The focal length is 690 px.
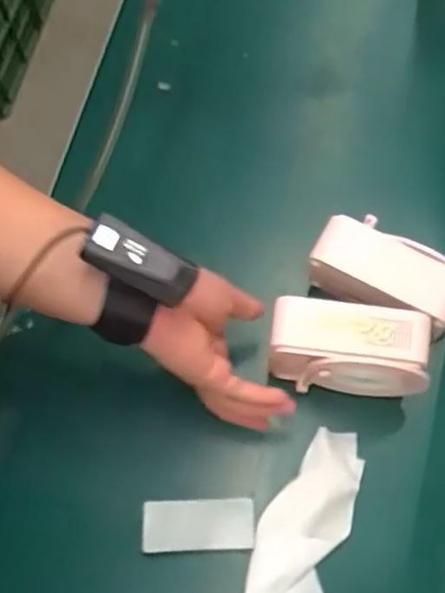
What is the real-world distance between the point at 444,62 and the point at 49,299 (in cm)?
54.5

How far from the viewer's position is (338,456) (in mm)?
576

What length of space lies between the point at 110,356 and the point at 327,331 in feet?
0.766

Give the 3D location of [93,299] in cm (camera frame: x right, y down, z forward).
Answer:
(-8.3, 0.4, 46.3)

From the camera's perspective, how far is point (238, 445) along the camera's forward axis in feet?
2.158

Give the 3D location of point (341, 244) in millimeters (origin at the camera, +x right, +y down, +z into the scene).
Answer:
(98, -41, 563)

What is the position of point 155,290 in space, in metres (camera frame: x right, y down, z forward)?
(-0.041, -0.002, 0.444)

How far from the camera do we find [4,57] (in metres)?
1.540

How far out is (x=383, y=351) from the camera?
0.518m

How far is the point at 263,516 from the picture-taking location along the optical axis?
0.558 meters

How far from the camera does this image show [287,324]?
0.534 metres

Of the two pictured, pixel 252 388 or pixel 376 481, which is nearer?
pixel 252 388

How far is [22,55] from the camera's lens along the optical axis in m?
1.593

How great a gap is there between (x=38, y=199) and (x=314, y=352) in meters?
0.225

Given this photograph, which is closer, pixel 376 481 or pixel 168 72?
pixel 376 481

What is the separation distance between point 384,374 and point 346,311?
59 mm

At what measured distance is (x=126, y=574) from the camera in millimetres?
692

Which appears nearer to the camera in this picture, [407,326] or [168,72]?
[407,326]

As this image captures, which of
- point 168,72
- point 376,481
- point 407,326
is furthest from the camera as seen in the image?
point 168,72

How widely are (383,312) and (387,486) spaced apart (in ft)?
0.701

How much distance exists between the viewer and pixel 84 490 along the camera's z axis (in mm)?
705

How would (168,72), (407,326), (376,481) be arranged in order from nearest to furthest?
(407,326) → (376,481) → (168,72)
